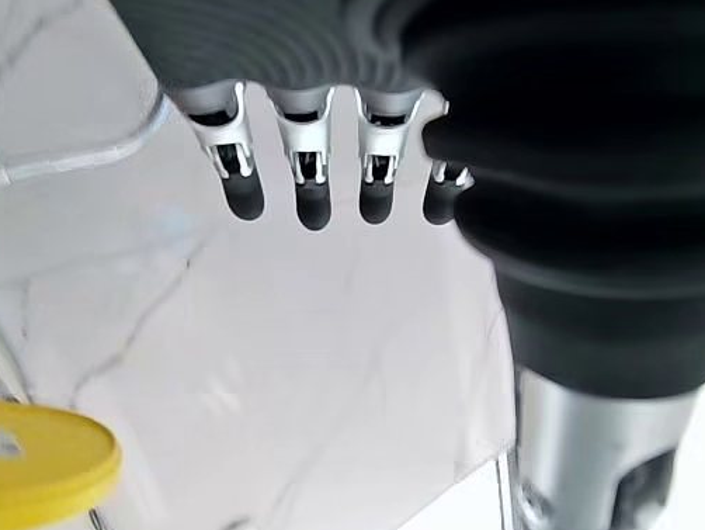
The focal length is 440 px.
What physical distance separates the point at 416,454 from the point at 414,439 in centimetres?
4.7

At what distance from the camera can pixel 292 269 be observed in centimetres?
84.6

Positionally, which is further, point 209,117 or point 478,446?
point 478,446

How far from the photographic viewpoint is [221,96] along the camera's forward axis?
0.107 m

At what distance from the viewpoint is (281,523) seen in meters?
0.900

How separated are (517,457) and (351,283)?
831 mm

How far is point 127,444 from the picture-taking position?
729 mm

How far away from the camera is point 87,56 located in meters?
0.657

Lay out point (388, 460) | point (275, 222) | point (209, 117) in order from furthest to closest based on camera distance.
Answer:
point (388, 460), point (275, 222), point (209, 117)

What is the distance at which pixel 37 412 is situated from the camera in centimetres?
42.4

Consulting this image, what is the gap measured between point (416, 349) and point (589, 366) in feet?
3.268

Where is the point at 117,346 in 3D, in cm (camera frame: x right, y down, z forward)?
(-37.2, 13.1, 70.7)

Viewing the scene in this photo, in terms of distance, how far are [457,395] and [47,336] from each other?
0.893m

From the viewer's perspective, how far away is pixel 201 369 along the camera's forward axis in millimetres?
779

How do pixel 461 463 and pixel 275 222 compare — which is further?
pixel 461 463

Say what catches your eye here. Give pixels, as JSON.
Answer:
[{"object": "yellow plate", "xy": [6, 470]}]

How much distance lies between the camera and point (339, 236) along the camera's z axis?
2.914ft

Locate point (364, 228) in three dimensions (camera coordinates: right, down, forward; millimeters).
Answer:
(24, -73, 915)
